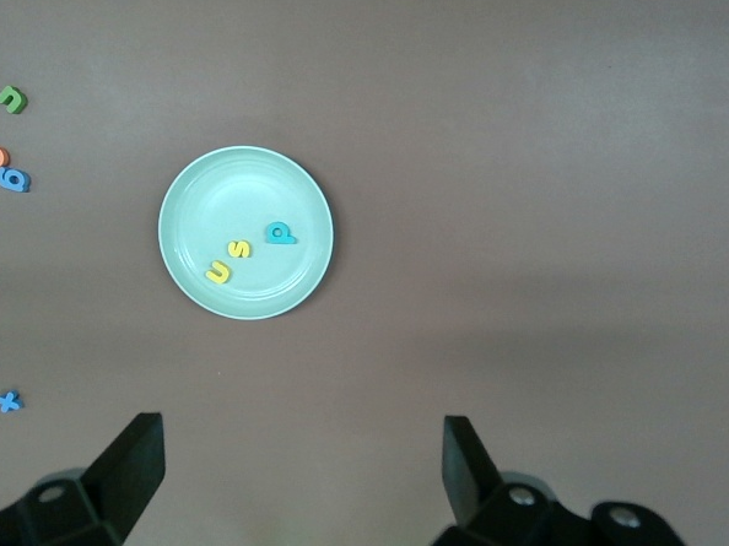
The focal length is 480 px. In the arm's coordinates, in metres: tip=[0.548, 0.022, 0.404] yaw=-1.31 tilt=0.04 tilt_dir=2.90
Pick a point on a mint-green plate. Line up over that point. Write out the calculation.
Mint-green plate: at (239, 189)
Spot straight below the gripper: (332, 256)
Gap right in the picture ≈ -0.106 m
Gap up in the picture ≈ 0.076 m
Picture right, in the arm's axes = (cos(yaw), sin(yaw)) = (cos(-1.31), sin(-1.31)) = (0.258, -0.966)
Picture up, in the arm's axes = (-sin(yaw), cos(yaw)) = (0.966, 0.258)
Move = gap right · picture right + gap up · picture up = -0.106 · (0.258, -0.966) + 0.076 · (0.966, 0.258) = (0.046, 0.122) m
New position = tip + move = (0.548, 0.022) + (0.046, 0.122) = (0.594, 0.144) m
Distance to move = √(0.046² + 0.122²) = 0.130 m
Already lined up (within 0.02 m)? 0.130 ≥ 0.02, so no
